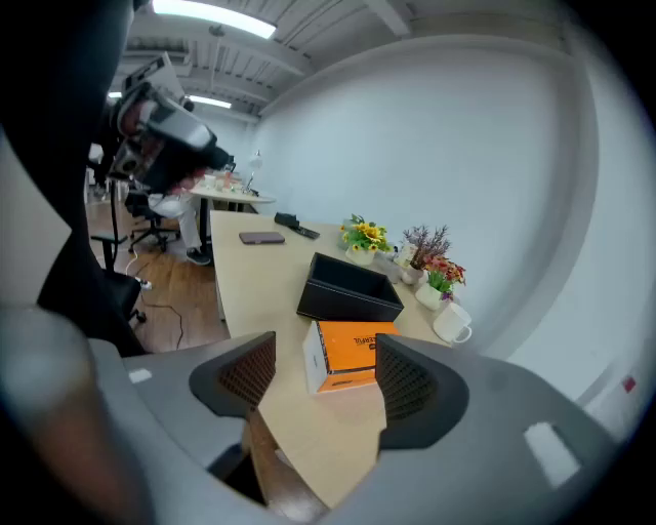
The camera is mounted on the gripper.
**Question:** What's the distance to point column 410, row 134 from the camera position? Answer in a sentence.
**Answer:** Point column 410, row 134 is at a depth of 840 millimetres.

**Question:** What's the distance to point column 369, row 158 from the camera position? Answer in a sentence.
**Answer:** Point column 369, row 158 is at a depth of 1109 millimetres.

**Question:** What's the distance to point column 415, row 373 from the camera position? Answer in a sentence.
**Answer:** Point column 415, row 373 is at a depth of 51 millimetres.

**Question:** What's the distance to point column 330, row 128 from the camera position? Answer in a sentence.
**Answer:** Point column 330, row 128 is at a depth of 1399 millimetres.

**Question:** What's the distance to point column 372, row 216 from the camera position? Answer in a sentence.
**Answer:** Point column 372, row 216 is at a depth of 1136 millimetres.

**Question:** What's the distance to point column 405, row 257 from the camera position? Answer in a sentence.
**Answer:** Point column 405, row 257 is at a depth of 540 millimetres.

